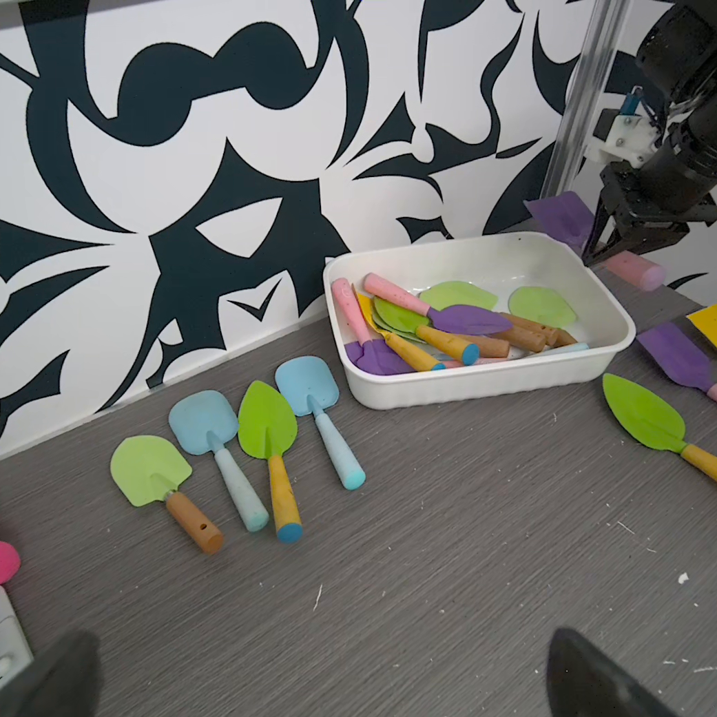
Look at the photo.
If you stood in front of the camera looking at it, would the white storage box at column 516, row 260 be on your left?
yes
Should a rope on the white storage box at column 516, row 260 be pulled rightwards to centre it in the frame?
no
